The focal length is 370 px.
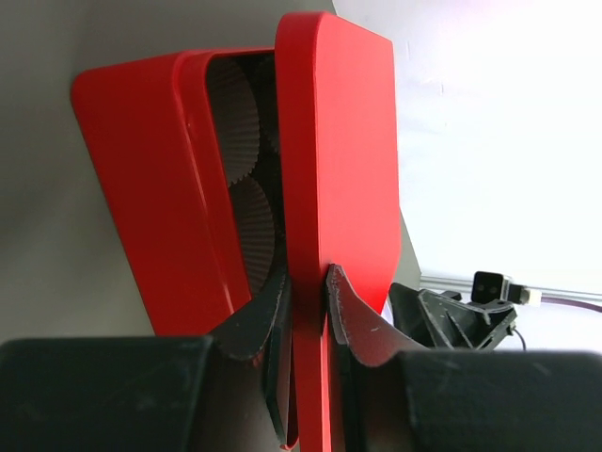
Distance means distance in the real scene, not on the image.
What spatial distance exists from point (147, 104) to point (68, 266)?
74mm

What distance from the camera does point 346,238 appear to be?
0.156m

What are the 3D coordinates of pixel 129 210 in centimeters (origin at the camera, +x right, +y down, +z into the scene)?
(-7.5, -0.7, 15.5)

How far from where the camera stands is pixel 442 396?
0.099ft

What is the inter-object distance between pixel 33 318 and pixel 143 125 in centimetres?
8.3

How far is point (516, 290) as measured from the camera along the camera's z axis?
44.0 cm

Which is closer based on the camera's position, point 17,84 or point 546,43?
point 17,84

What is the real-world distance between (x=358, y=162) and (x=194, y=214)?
7.7 centimetres

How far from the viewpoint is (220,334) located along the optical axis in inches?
3.14

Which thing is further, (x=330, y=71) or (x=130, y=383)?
(x=330, y=71)

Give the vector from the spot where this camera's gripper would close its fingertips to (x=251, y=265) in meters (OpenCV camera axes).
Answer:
(-0.033, 0.004, 0.069)

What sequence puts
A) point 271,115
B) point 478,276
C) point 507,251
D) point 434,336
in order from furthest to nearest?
point 507,251 → point 478,276 → point 434,336 → point 271,115

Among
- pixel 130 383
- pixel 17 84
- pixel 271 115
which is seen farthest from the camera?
pixel 271 115

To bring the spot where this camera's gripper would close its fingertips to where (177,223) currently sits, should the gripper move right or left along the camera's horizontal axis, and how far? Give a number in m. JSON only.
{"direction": "left", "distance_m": 0.052}

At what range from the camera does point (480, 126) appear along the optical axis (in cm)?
50.1

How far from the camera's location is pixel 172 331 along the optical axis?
180 mm

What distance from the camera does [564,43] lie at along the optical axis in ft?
1.204

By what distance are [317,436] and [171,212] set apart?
0.365 ft

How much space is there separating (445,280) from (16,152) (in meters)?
1.135

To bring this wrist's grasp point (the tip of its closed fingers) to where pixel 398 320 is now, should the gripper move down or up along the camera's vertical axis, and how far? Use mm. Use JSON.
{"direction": "down", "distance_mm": 82}

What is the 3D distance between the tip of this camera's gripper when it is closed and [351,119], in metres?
0.066

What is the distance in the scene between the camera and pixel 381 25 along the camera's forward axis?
39.7 cm

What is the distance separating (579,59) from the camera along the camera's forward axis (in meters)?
0.379

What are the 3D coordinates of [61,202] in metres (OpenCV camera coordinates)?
(-0.096, -0.009, 0.143)

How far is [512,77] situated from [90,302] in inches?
18.38

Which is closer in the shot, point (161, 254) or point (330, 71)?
point (330, 71)

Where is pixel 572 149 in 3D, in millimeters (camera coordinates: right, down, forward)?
(366, -106, 499)
